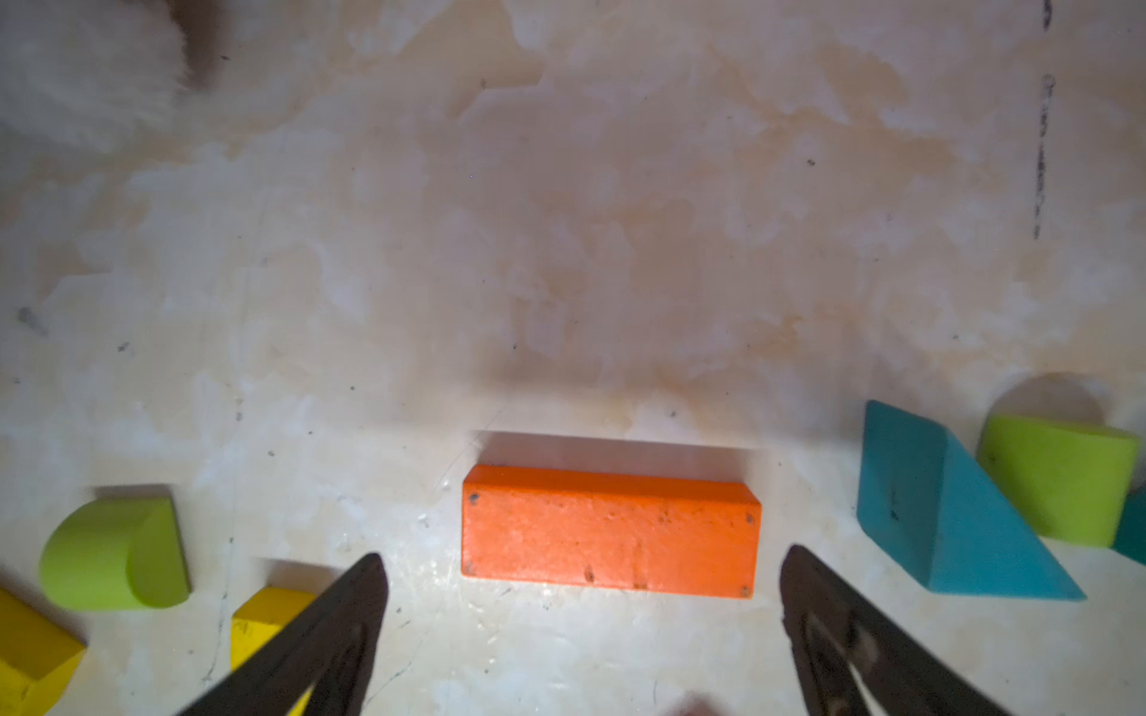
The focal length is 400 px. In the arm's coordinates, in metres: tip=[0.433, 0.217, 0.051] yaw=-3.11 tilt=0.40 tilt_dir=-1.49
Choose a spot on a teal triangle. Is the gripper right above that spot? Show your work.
Teal triangle: pixel (931, 516)
Spot straight below the gripper: (576, 530)
Gap right in the picture ≈ 0.094 m
Gap up in the picture ≈ 0.010 m
Picture right, in the arm's axes = (cos(yaw), sin(yaw)) = (cos(-3.11), sin(-3.11)) = (-1.000, -0.032)
Picture up, in the arm's axes = (-sin(yaw), cos(yaw)) = (0.032, -1.000)
Move = gap right × picture right + gap up × picture up = 0.094 × (-1.000, -0.032) + 0.010 × (0.032, -1.000) = (-0.094, -0.013) m
New position = tip + move = (0.433, 0.217) + (-0.094, -0.013) = (0.339, 0.204) m
Distance to move = √((-0.094)² + (-0.013)²) = 0.095 m
Lined up (within 0.02 m)? 0.095 ≥ 0.02, so no
